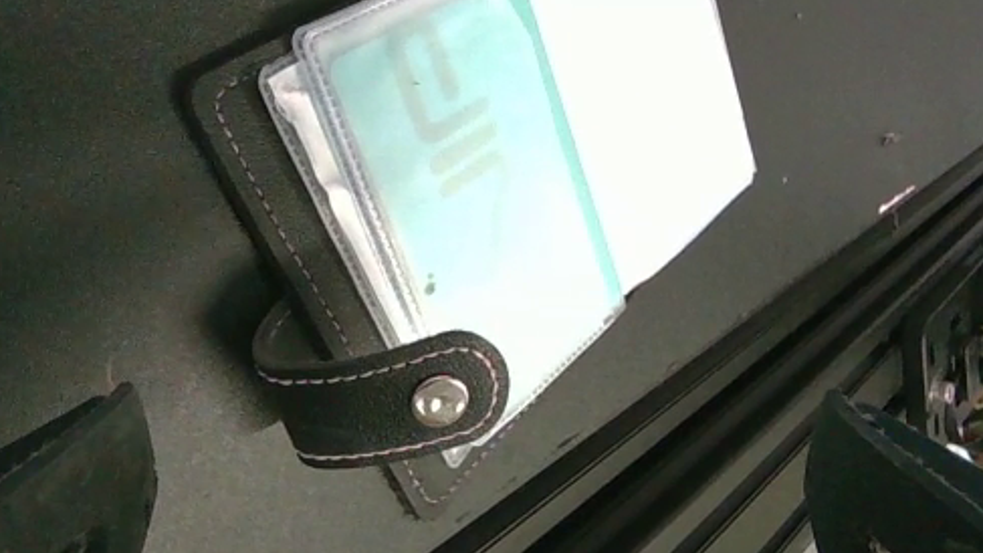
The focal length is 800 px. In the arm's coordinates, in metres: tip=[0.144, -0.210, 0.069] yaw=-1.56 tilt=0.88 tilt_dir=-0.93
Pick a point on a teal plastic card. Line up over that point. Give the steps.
Teal plastic card: pixel (475, 182)
Where the gripper would land: (297, 380)
Gap right in the picture ≈ 0.045 m
Gap up in the picture ≈ 0.033 m
Picture right, in the arm's axes = (cos(yaw), sin(yaw)) = (cos(-1.56), sin(-1.56)) = (0.011, -1.000)
Picture up, in the arm's axes = (-sin(yaw), cos(yaw)) = (1.000, 0.011)
Move = gap right × picture right + gap up × picture up = 0.045 × (0.011, -1.000) + 0.033 × (1.000, 0.011) = (0.033, -0.045) m
Target = tip + move = (0.144, -0.210) + (0.033, -0.045) = (0.177, -0.255) m
Distance to move = √(0.033² + (-0.045)²) = 0.056 m
Lined up before the move (within 0.02 m)? 0.056 ≥ 0.02, so no
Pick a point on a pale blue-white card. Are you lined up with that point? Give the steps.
Pale blue-white card: pixel (636, 81)
Where the gripper would land: (297, 380)
Gap right in the picture ≈ 0.099 m
Gap up in the picture ≈ 0.058 m
Picture right, in the arm's axes = (cos(yaw), sin(yaw)) = (cos(-1.56), sin(-1.56)) = (0.011, -1.000)
Picture up, in the arm's axes = (-sin(yaw), cos(yaw)) = (1.000, 0.011)
Move = gap right × picture right + gap up × picture up = 0.099 × (0.011, -1.000) + 0.058 × (1.000, 0.011) = (0.059, -0.098) m
Target = tip + move = (0.144, -0.210) + (0.059, -0.098) = (0.203, -0.308) m
Distance to move = √(0.059² + (-0.098)²) = 0.114 m
Lined up (within 0.02 m)? 0.114 ≥ 0.02, so no
